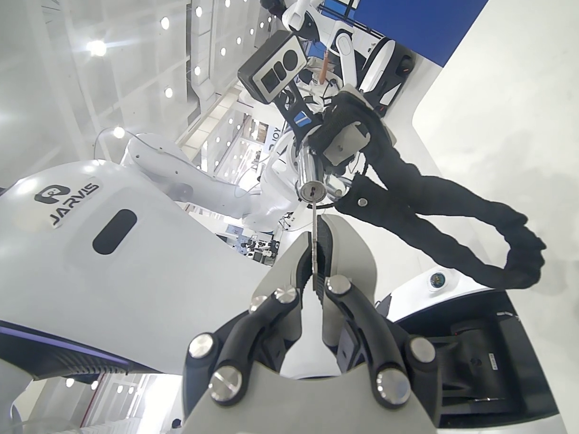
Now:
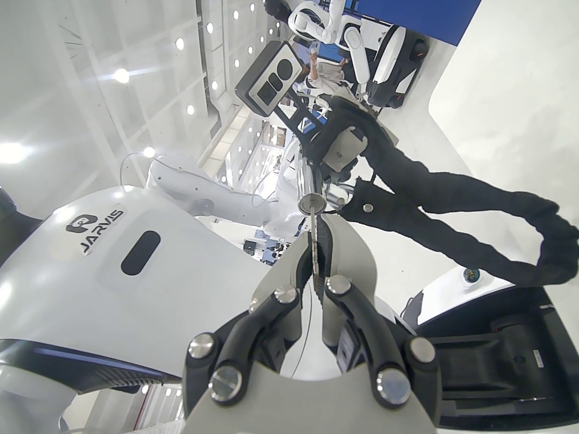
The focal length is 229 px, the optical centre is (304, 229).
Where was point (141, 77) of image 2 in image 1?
[119, 51]
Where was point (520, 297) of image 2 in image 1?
[481, 303]
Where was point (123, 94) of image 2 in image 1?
[97, 68]
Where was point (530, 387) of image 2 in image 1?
[484, 388]
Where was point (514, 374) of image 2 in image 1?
[470, 374]
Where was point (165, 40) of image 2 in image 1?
[150, 17]
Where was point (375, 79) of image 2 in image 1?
[362, 87]
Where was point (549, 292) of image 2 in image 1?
[511, 297]
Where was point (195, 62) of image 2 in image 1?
[179, 44]
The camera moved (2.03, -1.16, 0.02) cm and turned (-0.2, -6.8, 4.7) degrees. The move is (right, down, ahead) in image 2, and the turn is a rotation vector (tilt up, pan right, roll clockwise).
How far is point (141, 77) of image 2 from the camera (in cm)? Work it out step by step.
Same point in image 1: (119, 51)
Lens distortion: too large to triangulate
Depth by eye ≈ 323.5 cm
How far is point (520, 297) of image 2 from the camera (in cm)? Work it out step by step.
Same point in image 1: (481, 303)
Lens distortion: too large to triangulate
Depth by eye ≈ 54.6 cm
